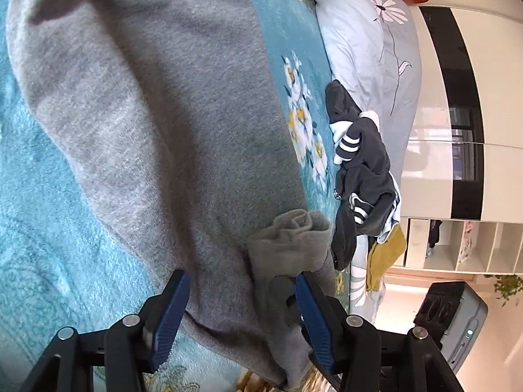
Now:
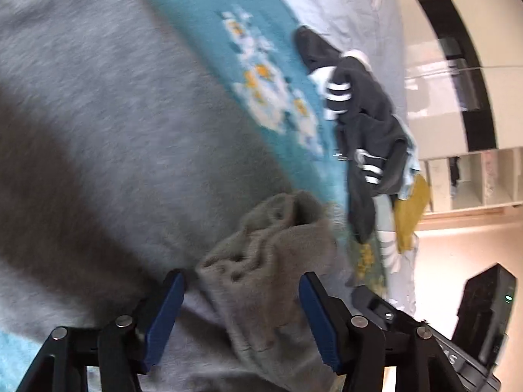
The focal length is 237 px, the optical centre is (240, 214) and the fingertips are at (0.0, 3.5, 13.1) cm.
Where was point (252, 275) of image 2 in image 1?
[282, 255]
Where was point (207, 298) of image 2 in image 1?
[249, 265]
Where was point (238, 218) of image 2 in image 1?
[273, 218]
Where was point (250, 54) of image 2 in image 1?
[295, 98]
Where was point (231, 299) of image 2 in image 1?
[267, 267]
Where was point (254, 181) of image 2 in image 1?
[286, 195]
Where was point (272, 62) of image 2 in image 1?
[307, 108]
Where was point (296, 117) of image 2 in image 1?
[313, 156]
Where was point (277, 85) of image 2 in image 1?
[306, 127]
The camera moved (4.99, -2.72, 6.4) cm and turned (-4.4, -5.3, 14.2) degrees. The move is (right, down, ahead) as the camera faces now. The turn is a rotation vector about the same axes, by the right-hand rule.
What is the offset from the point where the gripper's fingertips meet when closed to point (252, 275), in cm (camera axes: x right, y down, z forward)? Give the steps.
Same point in image 1: (282, 255)
Lens distortion: small
With the camera's turn undone = (282, 255) rotated by (4.4, 5.3, -14.2) degrees = (311, 223)
Disparity in x = 311 - 252 = 59 px
Pixels from centre = 311 - 240 = 71 px
Depth = (focal length · move right - pixels from centre · move ahead) / disparity = (237 · 4.99 - 71 · 6.4) / 59 = (1182.63 - 454.4) / 59 = 728.23 / 59 = 12.3 cm
Right of the camera = (x - centre x) · depth / focal length = (252 - 240) · 12.3 / 237 = 0.6 cm
Down from the camera = (y - centre y) · depth / focal length = (275 - 214) · 12.3 / 237 = 3.2 cm
From the fingertips = (right, down, depth) - fingertips = (0.6, 3.2, 12.3) - (0.0, 3.5, 13.1) = (0.6, -0.3, -0.8) cm
If I closed now, would that point be between the fingertips? yes
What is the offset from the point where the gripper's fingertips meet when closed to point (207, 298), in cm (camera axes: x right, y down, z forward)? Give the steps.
Same point in image 1: (249, 265)
Lens distortion: small
With the camera's turn undone = (249, 265) rotated by (4.4, 5.3, -14.2) degrees = (281, 240)
Disparity in x = 281 - 207 = 74 px
Pixels from centre = 281 - 240 = 41 px
Depth = (focal length · move right - pixels from centre · move ahead) / disparity = (237 · 4.99 - 41 · 6.4) / 74 = (1182.63 - 262.4) / 74 = 920.23 / 74 = 12.4 cm
Right of the camera ≈ -1.8 cm
Down from the camera ≈ 4.7 cm
From the fingertips = (right, down, depth) - fingertips = (-1.8, 4.7, 12.4) - (0.0, 3.5, 13.1) = (-1.8, 1.2, -0.7) cm
If I closed now, would that point be between the fingertips? maybe
